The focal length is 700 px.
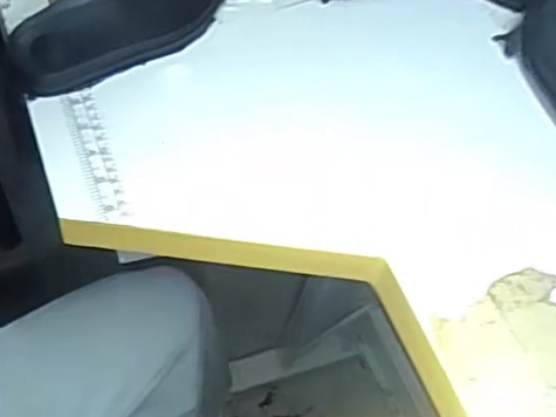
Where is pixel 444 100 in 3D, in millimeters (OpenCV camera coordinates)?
(134, -90, 637)

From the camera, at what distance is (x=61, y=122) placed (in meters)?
0.531

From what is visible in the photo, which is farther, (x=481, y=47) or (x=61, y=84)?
(x=481, y=47)

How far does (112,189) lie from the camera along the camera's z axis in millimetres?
502

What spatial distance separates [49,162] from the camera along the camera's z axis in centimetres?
50.8

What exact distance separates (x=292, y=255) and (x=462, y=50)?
0.255 metres

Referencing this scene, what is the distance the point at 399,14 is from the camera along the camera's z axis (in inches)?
25.11

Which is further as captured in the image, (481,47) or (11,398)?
(481,47)

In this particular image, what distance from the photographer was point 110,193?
498 millimetres

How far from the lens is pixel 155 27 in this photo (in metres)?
0.560

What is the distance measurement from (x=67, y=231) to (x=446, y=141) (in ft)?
1.085

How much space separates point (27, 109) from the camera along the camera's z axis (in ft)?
1.749

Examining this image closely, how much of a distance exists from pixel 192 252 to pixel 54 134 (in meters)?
0.144

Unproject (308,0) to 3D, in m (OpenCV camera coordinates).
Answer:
(0.021, -0.177, 0.632)

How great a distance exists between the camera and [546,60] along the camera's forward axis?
1.987 ft

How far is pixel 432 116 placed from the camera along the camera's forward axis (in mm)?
641

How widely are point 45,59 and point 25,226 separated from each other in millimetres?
728

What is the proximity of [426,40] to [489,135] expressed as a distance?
0.316 ft

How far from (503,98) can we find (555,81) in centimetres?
3.8

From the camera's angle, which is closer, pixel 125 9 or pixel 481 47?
pixel 125 9

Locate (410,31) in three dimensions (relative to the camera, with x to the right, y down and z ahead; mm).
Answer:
(106, -148, 638)
